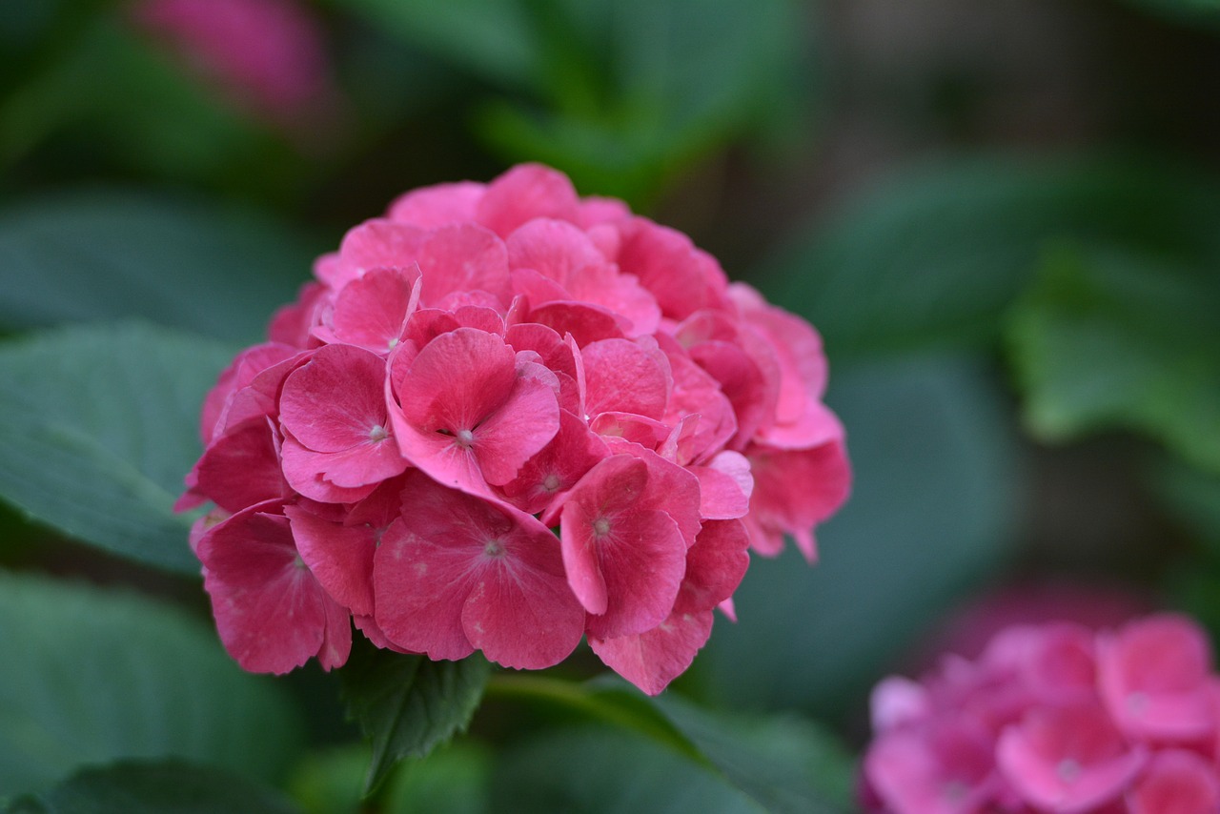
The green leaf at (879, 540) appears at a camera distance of 0.434 metres.
